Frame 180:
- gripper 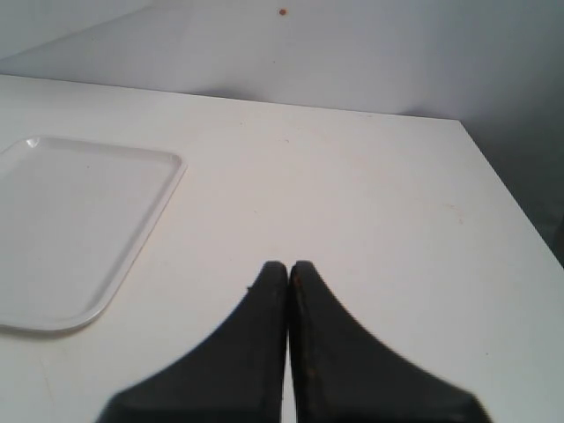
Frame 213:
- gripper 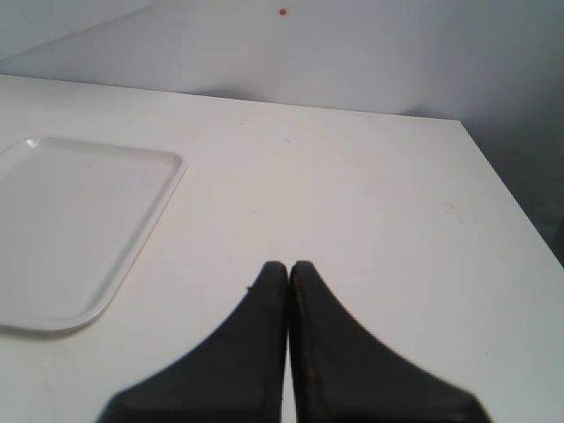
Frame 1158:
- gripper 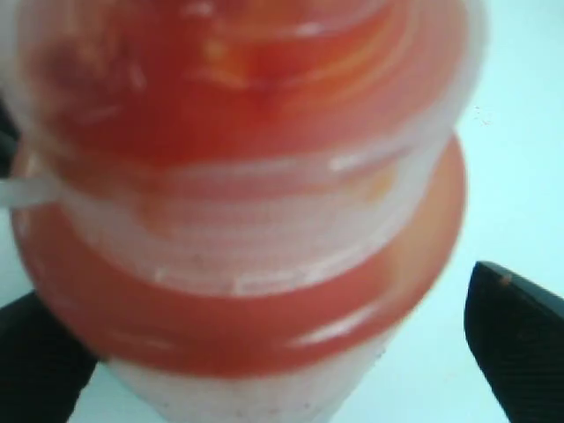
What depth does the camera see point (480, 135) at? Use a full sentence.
From the viewpoint of this photo, point (480, 135) is 280 mm away.
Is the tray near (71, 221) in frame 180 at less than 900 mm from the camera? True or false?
true
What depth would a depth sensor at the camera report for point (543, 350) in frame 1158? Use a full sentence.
Point (543, 350) in frame 1158 appears at a camera distance of 74 mm.
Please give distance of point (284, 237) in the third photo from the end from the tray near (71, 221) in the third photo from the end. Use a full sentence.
Taking depth into account, point (284, 237) in the third photo from the end and the tray near (71, 221) in the third photo from the end are 200 mm apart.
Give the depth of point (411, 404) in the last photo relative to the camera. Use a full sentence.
Point (411, 404) in the last photo sits 183 mm from the camera.
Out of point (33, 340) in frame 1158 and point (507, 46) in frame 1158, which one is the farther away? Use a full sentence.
Of point (33, 340) in frame 1158 and point (507, 46) in frame 1158, the more distant from the viewpoint is point (507, 46) in frame 1158.
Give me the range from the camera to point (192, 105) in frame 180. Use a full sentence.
The depth of point (192, 105) in frame 180 is 670 mm.
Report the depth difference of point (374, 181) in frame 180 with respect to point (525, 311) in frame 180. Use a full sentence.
Along the viewing axis, point (374, 181) in frame 180 lies beyond point (525, 311) in frame 180 by 158 mm.
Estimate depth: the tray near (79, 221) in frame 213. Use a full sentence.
The camera sees the tray near (79, 221) in frame 213 at a depth of 411 mm.
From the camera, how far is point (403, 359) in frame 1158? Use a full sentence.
The range from the camera to point (403, 359) in frame 1158 is 193 mm.
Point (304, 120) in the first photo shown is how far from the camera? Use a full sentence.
The distance from the camera to point (304, 120) in the first photo shown comes out to 661 mm.
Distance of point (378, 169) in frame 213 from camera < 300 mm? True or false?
false
